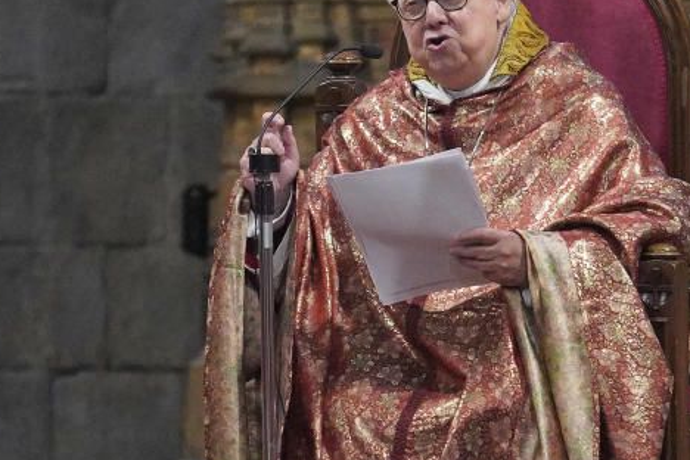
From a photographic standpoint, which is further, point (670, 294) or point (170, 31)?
point (170, 31)

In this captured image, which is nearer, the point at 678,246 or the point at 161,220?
the point at 678,246

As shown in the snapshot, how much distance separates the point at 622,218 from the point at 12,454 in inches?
346

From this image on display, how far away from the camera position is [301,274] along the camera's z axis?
968 cm

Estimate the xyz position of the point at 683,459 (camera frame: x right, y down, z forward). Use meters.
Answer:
(0.51, 0.34, 9.15)

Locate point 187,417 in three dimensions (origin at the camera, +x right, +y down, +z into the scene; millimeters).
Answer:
(-428, 513, 16635)

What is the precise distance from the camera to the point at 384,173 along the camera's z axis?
29.2 ft

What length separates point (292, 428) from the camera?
9.50m

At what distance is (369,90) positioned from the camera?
10.1m

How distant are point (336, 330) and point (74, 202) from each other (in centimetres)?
848

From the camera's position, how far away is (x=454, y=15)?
9564mm

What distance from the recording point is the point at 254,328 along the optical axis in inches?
370

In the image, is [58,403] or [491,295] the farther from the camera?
[58,403]

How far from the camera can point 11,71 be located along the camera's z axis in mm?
17890

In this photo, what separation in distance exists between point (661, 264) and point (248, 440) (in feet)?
2.28

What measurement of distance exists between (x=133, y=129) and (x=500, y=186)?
8354 mm

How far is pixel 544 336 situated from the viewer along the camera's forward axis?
9057 millimetres

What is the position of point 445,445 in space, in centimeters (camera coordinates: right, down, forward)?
(15, 33, 919)

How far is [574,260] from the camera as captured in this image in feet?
29.8

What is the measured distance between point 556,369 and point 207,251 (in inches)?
325

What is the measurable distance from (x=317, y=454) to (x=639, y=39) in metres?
1.06
